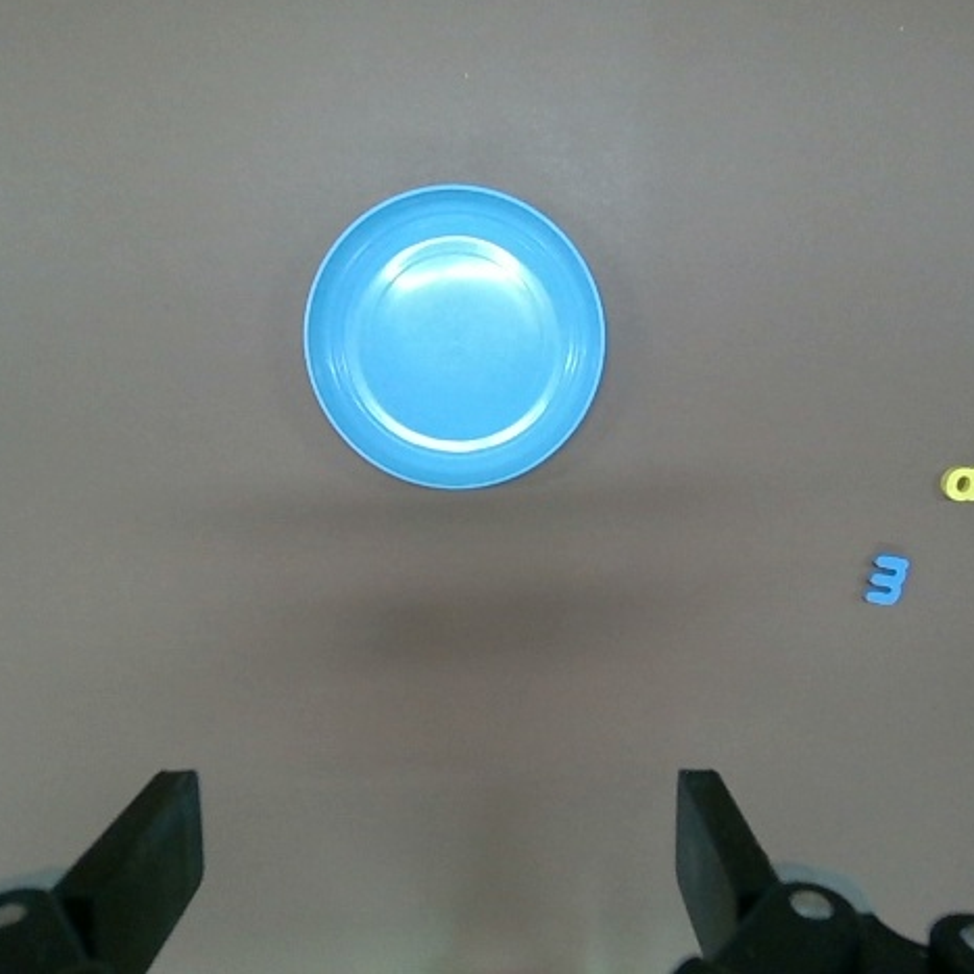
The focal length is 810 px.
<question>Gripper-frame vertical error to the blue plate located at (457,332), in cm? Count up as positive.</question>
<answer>13</answer>
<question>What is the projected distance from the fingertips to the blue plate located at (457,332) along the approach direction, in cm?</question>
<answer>40</answer>
